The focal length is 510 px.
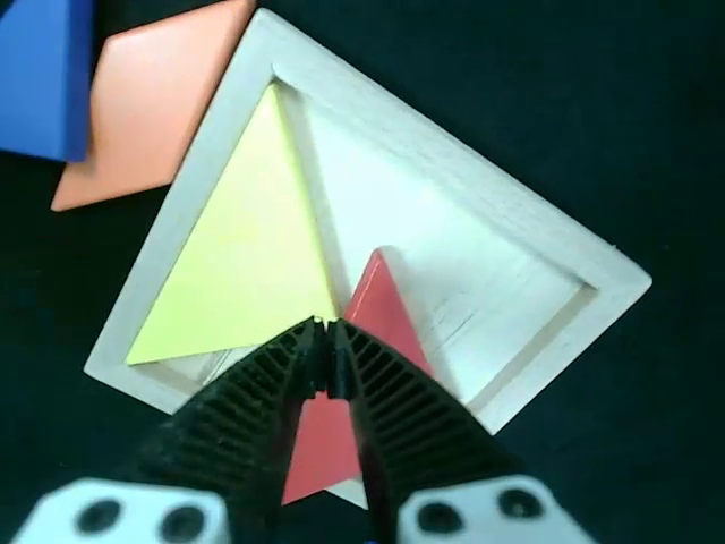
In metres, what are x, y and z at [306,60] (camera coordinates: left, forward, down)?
(0.012, 0.125, -0.049)

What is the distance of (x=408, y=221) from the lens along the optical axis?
144 mm

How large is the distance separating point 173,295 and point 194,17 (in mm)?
77

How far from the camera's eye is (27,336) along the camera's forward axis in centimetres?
16.6

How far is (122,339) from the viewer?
16.3 cm

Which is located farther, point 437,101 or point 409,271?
point 409,271

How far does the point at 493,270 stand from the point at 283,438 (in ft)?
0.26

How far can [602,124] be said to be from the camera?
132 mm

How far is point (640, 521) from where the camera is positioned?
0.649 ft

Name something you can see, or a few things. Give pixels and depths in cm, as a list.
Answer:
- bare wood tray [453,168]: 13.6 cm

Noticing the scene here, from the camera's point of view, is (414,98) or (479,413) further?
(479,413)

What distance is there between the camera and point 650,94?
0.13 m

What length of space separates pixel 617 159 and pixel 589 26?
35mm

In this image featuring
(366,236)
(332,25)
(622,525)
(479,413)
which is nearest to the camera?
(332,25)

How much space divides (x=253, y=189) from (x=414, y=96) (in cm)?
4.9

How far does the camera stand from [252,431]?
9.2 centimetres

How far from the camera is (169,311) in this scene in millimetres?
158

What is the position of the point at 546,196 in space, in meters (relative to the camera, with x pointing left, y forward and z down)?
(-0.052, 0.141, -0.018)
